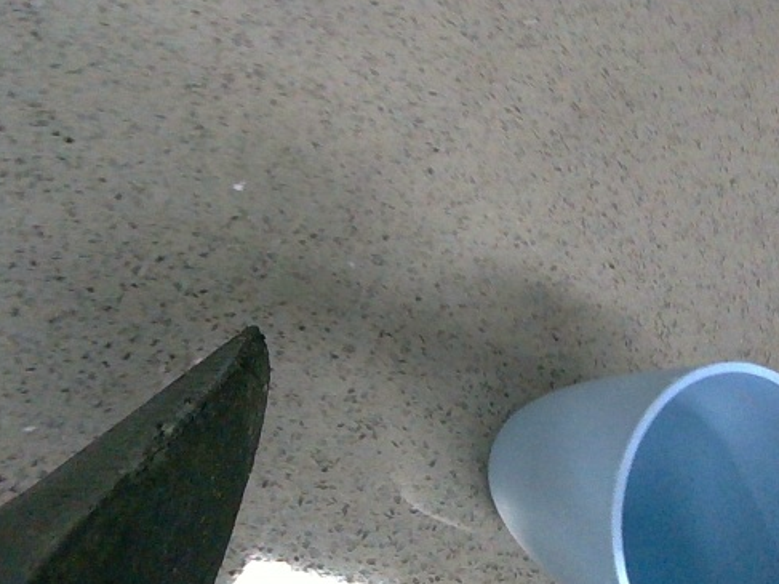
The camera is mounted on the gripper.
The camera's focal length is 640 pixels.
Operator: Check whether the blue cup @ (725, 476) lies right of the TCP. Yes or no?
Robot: yes
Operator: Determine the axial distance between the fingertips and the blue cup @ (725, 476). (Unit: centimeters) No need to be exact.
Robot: The blue cup @ (725, 476): 6 centimeters.
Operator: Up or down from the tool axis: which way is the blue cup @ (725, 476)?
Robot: It's down.
